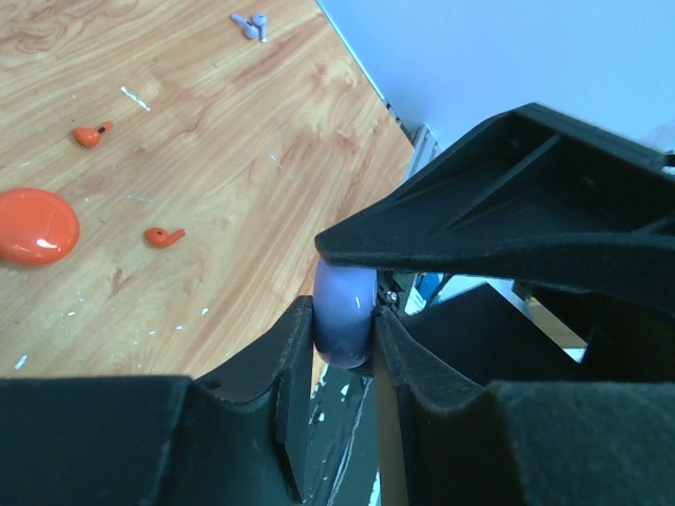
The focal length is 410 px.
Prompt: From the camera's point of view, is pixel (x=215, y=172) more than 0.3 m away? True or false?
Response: True.

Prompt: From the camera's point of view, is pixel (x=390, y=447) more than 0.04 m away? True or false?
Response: True.

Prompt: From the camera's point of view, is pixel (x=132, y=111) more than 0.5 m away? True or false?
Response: False.

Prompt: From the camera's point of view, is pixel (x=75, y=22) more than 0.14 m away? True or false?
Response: True.

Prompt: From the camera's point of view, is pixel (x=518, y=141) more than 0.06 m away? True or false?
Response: True.

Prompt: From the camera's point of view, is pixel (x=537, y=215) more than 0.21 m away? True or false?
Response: False.

